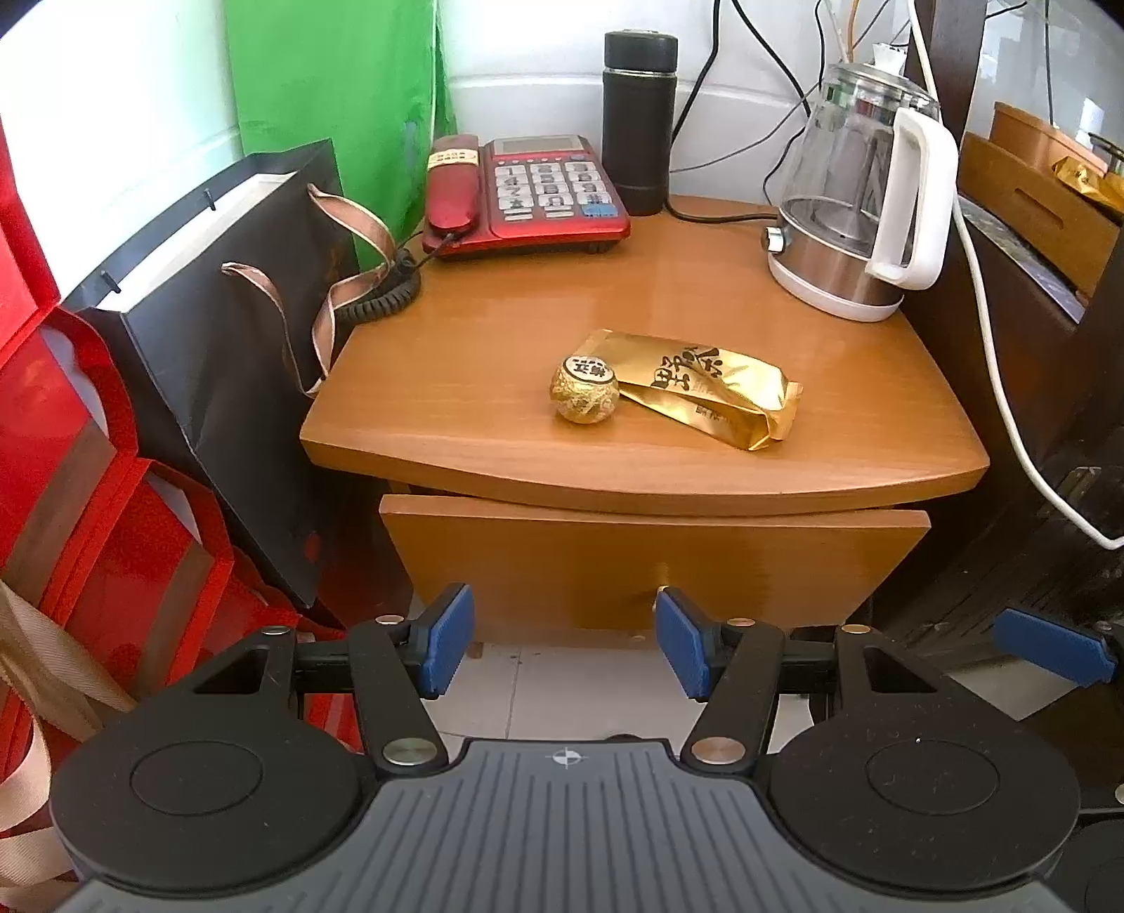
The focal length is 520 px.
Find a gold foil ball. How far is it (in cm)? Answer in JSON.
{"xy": [583, 388], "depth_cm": 26.9}
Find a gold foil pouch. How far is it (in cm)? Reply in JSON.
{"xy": [728, 394], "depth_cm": 28.6}
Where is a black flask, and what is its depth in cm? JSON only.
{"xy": [641, 62], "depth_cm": 36.1}
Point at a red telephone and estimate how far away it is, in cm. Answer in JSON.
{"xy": [528, 192], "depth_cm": 41.5}
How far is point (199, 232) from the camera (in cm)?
28.5
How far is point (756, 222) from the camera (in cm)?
48.6
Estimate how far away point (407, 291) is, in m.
0.367
